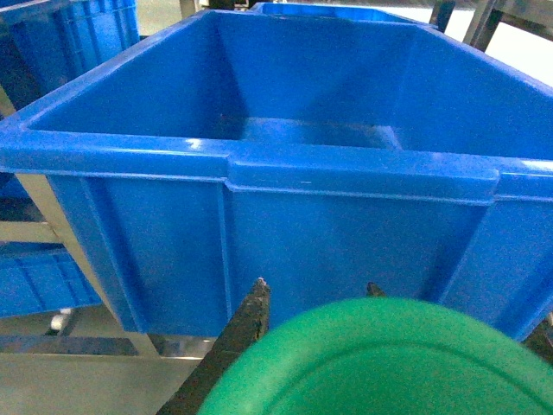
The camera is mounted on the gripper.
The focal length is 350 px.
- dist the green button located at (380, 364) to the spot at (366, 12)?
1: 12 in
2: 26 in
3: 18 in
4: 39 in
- 4
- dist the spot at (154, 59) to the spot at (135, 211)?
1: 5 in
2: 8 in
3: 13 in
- 2
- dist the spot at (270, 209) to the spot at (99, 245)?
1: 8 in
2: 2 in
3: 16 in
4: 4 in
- 4
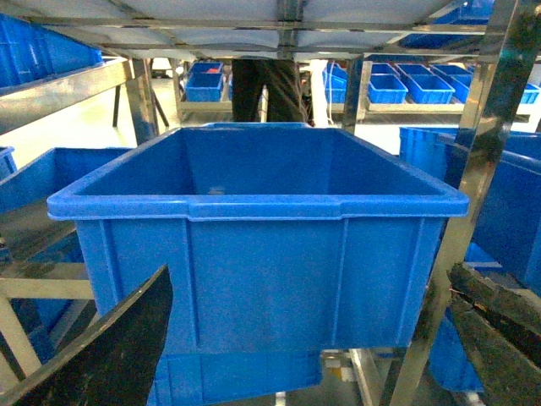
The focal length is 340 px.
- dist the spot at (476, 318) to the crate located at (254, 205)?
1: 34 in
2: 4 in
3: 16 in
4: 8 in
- 4
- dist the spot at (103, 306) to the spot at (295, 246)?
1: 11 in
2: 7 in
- 2
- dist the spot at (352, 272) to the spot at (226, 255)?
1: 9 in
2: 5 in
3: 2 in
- 2
